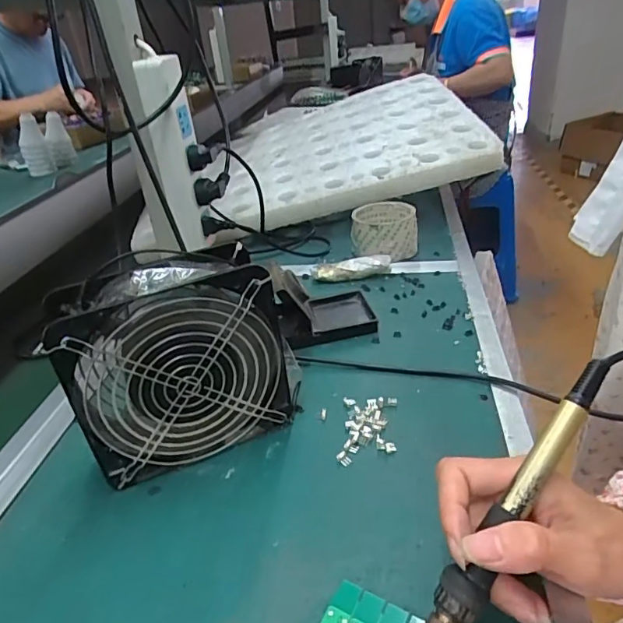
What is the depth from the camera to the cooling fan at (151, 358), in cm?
37.5
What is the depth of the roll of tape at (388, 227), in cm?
66.3
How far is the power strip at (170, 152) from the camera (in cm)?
58.7
